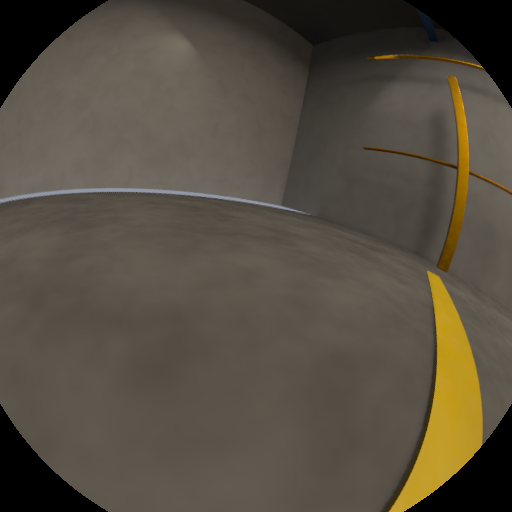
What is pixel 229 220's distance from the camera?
676mm

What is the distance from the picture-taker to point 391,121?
1630mm

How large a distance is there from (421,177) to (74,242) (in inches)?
122.16

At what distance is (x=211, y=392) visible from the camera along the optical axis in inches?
3.45

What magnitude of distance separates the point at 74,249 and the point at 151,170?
255.6 cm

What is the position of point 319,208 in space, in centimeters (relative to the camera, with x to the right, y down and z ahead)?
(114.8, -85.9, 300.4)

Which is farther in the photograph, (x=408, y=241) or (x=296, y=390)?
(x=408, y=241)

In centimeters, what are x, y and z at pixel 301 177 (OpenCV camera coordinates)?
(91.5, -157.8, 326.3)

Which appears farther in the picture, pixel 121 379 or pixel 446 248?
pixel 446 248

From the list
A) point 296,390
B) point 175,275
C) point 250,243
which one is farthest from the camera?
point 250,243

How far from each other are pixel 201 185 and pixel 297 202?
1881 mm

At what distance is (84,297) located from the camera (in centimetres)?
12.0

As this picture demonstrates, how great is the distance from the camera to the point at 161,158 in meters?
2.08

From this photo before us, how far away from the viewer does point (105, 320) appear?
10.9cm

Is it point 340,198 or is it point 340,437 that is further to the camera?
point 340,198

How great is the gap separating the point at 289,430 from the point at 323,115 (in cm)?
408.8

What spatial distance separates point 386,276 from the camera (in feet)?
1.36

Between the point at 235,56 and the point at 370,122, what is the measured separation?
8.784 ft

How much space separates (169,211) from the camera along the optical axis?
25.26 inches

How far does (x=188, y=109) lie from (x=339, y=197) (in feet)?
9.31

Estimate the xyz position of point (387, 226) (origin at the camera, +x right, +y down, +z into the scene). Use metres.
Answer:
(1.892, -0.425, 2.053)

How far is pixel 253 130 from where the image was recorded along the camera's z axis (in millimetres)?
2688

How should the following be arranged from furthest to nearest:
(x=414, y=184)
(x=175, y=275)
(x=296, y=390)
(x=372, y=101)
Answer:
1. (x=372, y=101)
2. (x=414, y=184)
3. (x=175, y=275)
4. (x=296, y=390)
